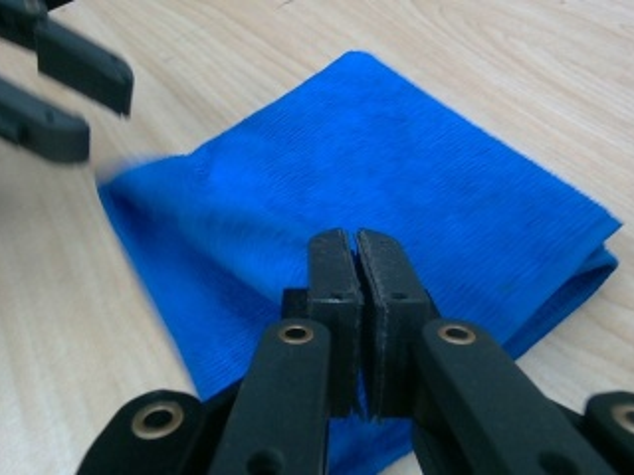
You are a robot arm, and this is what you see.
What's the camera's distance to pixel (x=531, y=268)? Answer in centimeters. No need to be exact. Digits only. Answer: 14
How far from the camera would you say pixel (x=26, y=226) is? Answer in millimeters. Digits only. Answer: 222
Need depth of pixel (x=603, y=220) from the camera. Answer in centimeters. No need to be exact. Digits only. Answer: 15
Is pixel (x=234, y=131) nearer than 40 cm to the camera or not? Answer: yes
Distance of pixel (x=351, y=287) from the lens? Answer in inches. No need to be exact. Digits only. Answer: 3
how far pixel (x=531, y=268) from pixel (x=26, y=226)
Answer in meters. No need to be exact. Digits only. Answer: 0.24
